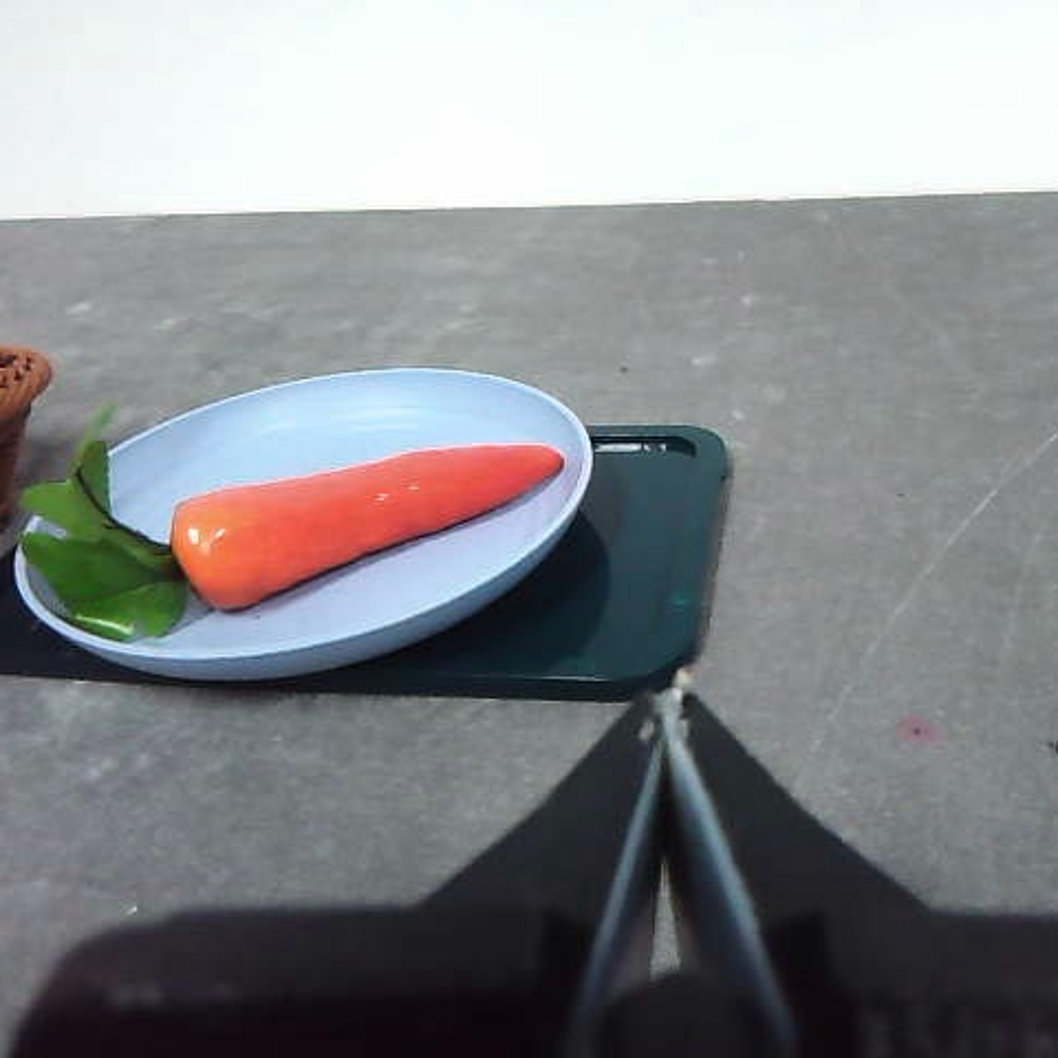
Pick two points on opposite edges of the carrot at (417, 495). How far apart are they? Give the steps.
Physical span ≈ 13.8 cm
Edges: (180, 563), (561, 454)
Span in pixels = √((561 − 180)² + (563 − 454)²) = 396 px
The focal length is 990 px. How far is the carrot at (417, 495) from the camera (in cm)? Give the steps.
Depth = focal length × physical span ÷ span in pixels = 990 × 13.8 ÷ 396 = 34.5 cm
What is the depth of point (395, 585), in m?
0.344
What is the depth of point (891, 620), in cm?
32.3
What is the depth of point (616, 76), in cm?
68.9
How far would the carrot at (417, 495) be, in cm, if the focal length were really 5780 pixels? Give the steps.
Depth = focal length × physical span ÷ span in pixels = 5780 × 13.8 ÷ 396 = 201.4 cm
